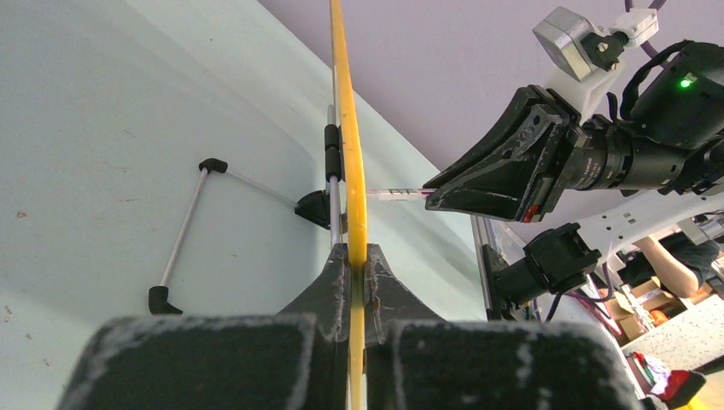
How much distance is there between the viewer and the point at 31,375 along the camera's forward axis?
17.0 centimetres

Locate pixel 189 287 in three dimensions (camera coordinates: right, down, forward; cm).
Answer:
(-11.9, 5.6, 25.0)

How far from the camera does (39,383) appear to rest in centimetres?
17.0

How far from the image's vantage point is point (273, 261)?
315 mm

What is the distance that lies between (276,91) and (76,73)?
0.804 feet

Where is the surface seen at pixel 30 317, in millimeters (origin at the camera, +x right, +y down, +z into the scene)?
(-167, 56, 182)

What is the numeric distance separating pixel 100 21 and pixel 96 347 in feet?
1.418

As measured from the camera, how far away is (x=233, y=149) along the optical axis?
0.369 meters

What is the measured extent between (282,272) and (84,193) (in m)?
0.151

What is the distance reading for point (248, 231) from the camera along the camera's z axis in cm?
31.6

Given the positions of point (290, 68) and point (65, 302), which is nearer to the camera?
point (65, 302)

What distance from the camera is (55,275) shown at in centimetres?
20.1

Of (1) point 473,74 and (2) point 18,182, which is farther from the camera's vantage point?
(1) point 473,74

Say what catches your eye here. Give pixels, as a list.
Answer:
- thin wire prop (183,231)

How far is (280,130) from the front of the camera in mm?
452

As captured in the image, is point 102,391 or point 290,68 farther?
point 290,68

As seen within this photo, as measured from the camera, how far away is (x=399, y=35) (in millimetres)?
693

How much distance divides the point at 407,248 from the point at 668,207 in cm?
34.8
